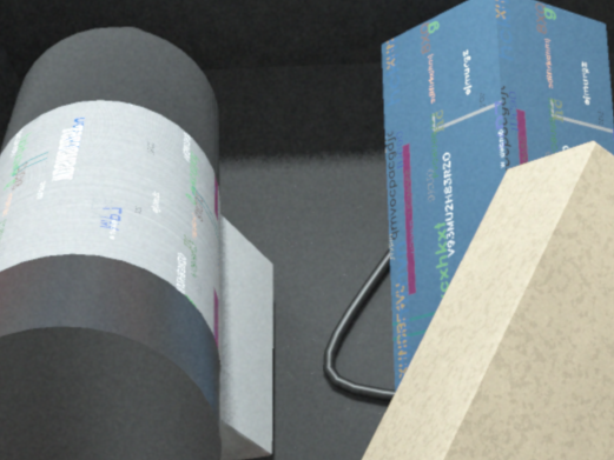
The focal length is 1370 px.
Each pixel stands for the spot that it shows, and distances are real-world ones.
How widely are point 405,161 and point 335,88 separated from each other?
0.135 metres

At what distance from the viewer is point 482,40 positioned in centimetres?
58.5

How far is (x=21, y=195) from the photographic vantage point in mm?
459

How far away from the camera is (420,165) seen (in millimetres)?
608

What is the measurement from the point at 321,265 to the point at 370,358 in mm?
57

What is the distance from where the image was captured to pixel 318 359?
66.8 cm

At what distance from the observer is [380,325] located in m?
0.674

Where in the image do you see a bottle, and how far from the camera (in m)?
[87,305], 0.391 m

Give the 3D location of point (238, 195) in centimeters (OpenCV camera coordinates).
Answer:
(-3.5, -1.8, 71.3)

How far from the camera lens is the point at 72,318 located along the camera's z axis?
1.262ft

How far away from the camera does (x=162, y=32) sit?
72.1 cm

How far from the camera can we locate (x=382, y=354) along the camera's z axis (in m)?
0.667

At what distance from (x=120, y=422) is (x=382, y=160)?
345 millimetres

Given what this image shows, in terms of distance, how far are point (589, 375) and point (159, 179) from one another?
164mm

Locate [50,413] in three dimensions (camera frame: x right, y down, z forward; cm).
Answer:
(-7.3, 5.2, 39.4)
